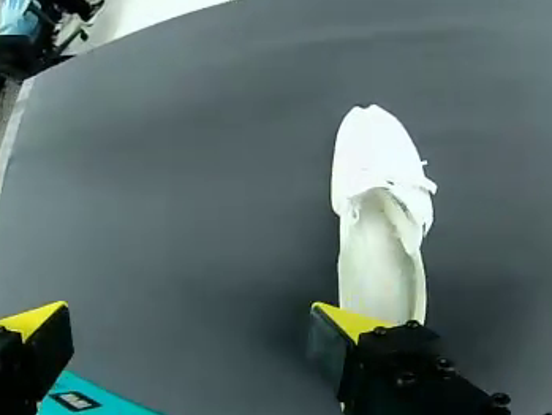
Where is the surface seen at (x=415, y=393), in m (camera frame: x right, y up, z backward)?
(0.033, -0.040, -0.060)

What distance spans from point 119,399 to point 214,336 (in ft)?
0.603

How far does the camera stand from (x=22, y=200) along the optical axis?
572mm

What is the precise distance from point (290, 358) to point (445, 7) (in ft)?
1.741

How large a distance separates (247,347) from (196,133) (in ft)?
0.995

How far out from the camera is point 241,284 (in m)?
0.396

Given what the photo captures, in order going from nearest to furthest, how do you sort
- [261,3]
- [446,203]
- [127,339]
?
[446,203] → [127,339] → [261,3]

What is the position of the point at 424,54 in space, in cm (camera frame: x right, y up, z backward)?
(21.7, 19.8, -39.6)

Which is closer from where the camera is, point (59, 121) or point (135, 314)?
point (135, 314)

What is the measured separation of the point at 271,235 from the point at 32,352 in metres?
0.339

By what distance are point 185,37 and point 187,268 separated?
406mm

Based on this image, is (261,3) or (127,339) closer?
(127,339)

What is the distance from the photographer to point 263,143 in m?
0.434

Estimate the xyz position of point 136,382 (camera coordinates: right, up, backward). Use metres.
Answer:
(-0.180, -0.253, -0.397)

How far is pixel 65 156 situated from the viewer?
0.557 m

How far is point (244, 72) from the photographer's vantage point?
47.2 centimetres

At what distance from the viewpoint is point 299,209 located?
399mm

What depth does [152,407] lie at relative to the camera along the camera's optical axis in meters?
0.380

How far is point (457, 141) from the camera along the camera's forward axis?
359mm

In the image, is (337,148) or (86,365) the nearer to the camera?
(337,148)

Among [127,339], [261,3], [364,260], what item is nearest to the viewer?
[364,260]

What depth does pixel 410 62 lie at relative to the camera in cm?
40.0
